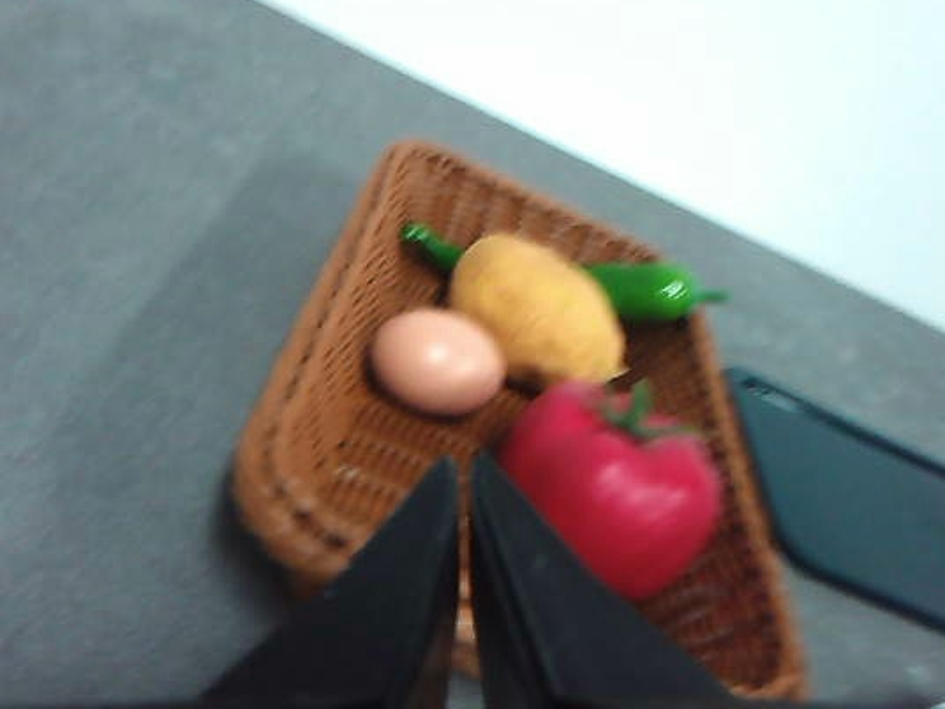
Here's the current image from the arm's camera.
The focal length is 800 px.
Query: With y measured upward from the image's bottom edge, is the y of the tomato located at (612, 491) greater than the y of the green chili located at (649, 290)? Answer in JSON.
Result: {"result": "no"}
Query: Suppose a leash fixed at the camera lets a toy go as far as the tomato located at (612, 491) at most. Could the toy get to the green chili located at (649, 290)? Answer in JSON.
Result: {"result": "no"}
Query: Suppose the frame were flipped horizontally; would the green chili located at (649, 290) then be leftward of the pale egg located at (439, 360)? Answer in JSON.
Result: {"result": "yes"}
